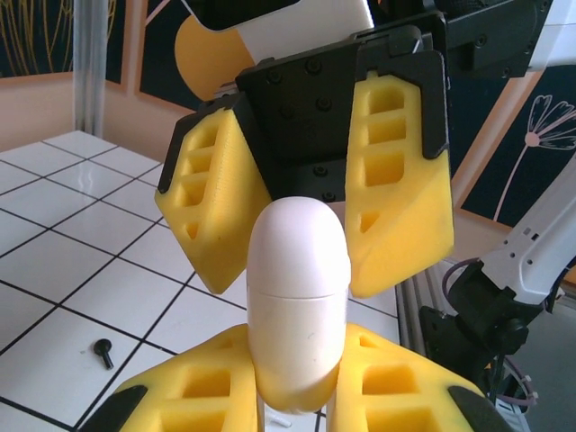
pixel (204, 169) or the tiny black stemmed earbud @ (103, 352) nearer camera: pixel (204, 169)
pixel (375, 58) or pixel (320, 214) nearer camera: pixel (320, 214)
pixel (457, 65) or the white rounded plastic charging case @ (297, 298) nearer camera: white rounded plastic charging case @ (297, 298)
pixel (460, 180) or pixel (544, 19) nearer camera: pixel (544, 19)
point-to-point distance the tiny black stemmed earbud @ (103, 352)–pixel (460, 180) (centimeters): 65.1
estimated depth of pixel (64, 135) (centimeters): 70.4
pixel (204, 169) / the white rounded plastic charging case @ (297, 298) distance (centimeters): 7.6
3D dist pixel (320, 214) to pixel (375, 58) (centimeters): 7.0
